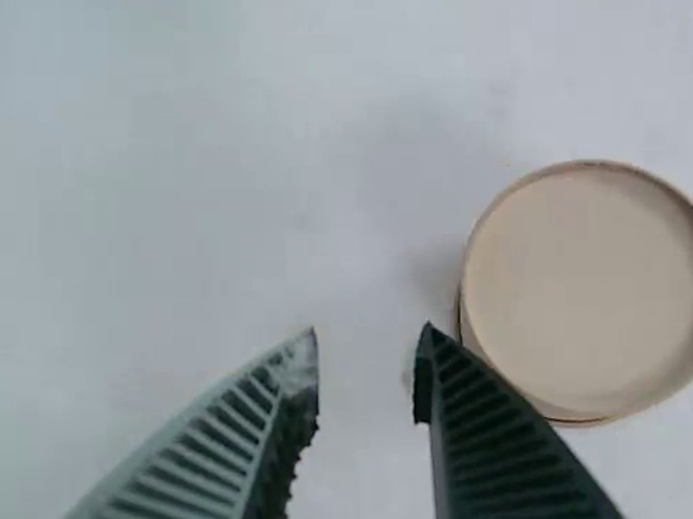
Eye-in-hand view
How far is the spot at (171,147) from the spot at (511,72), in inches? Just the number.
4.7
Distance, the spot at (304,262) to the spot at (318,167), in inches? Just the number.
1.3
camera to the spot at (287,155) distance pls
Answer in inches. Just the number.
8.4
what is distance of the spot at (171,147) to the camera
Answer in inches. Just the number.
8.7
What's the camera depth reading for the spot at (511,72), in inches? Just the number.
7.9
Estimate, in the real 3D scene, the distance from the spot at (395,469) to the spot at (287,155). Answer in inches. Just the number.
4.3
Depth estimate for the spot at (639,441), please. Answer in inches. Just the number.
7.5
